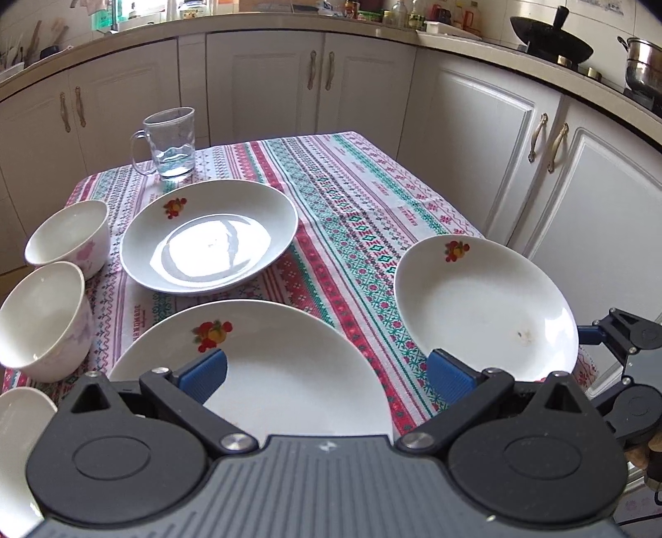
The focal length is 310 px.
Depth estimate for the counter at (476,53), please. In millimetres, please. The depth is 634 millimetres.
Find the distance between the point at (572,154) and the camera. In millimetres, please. Roughly 532 millimetres from the viewpoint.
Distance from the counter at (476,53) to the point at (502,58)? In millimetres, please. 104 millimetres or so.
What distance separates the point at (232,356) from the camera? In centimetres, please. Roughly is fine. Somewhere near 21 centimetres.
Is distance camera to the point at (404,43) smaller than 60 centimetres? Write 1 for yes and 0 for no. 0
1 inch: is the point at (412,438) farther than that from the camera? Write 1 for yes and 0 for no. 1
